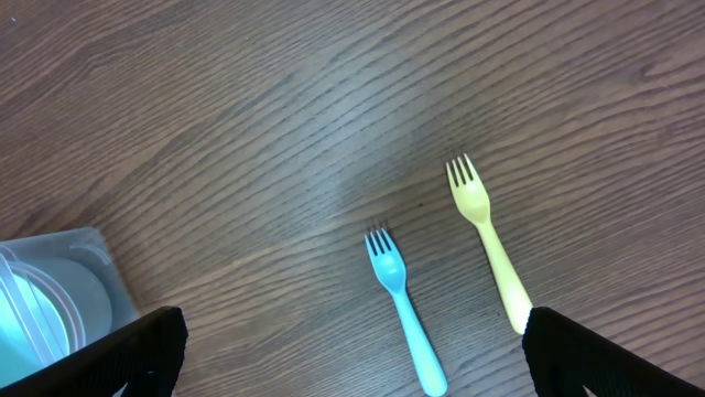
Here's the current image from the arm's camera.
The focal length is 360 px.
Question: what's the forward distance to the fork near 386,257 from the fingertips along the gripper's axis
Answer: 6.9 inches

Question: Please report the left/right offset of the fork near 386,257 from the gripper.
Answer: Right 1.1 inches

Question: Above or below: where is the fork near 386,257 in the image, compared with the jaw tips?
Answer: Above

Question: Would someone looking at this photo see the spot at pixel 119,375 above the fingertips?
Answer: No

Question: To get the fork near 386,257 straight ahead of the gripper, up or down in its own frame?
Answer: Down

